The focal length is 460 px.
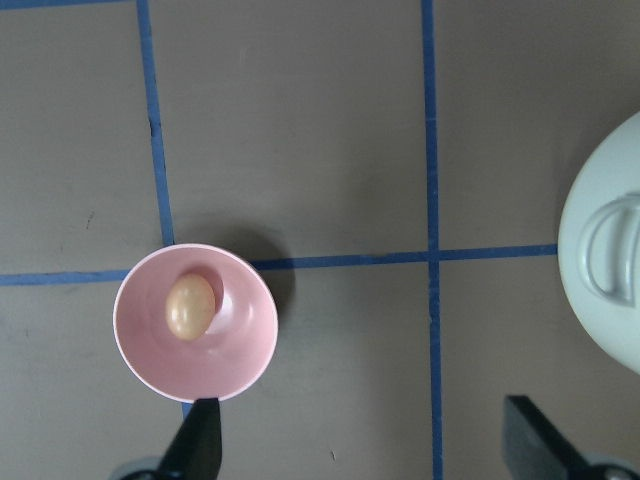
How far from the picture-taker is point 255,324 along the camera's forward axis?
0.415m

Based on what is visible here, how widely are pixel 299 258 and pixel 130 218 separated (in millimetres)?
157

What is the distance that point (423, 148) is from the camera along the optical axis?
407 mm

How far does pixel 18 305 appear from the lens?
1.424 feet

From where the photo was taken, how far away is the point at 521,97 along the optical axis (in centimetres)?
39.9

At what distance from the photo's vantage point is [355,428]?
0.451m

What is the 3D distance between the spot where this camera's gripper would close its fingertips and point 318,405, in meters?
0.306

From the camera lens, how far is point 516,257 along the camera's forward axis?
422 mm

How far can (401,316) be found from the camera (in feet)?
1.418

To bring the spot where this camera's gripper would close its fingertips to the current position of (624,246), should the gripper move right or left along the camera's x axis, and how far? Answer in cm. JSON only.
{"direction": "right", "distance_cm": 18.3}

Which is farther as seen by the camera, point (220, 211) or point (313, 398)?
point (313, 398)

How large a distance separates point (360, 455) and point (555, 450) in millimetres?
379

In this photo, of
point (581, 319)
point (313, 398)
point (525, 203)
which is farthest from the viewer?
point (313, 398)

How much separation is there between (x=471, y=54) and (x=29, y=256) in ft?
1.428

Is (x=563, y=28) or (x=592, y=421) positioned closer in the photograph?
(x=563, y=28)

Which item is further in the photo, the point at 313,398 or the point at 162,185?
the point at 313,398

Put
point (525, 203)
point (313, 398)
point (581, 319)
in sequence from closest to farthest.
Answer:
1. point (581, 319)
2. point (525, 203)
3. point (313, 398)

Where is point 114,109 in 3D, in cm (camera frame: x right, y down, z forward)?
(-18.4, -11.3, 40.4)

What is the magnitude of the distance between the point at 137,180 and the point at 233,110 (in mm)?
107

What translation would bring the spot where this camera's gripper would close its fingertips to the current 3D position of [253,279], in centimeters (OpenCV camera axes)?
(-7.2, -2.4, 23.2)

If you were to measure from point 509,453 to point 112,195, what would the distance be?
0.385 metres

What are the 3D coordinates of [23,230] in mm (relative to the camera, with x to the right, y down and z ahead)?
(-275, -8, 422)

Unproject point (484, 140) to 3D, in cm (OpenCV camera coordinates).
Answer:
(14.0, -8.6, 40.5)

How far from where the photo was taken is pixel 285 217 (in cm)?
41.8

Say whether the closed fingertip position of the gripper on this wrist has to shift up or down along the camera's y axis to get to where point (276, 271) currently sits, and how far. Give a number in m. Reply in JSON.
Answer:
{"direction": "up", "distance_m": 0.029}

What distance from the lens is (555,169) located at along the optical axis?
40.8cm

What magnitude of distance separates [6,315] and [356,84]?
0.389 metres
